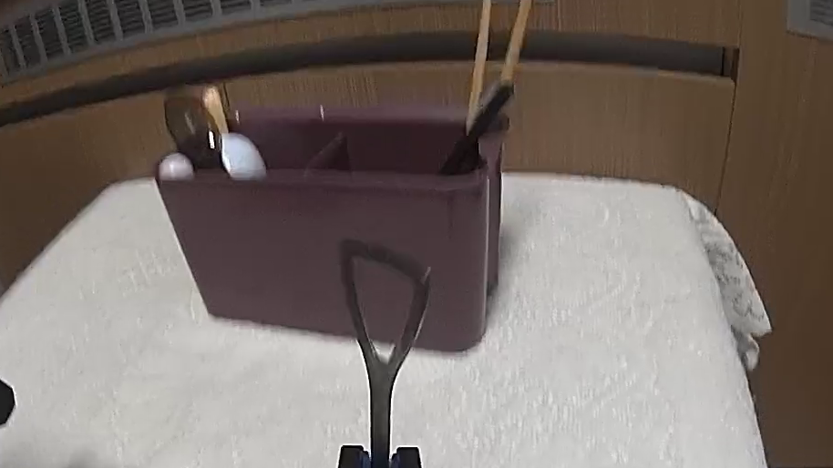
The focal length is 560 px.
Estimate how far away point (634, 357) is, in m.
0.279
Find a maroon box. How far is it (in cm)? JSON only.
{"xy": [408, 206], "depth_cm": 24.6}
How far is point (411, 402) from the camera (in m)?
0.278
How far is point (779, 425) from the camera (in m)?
0.566
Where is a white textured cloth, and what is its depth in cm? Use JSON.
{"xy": [596, 440], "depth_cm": 24.4}
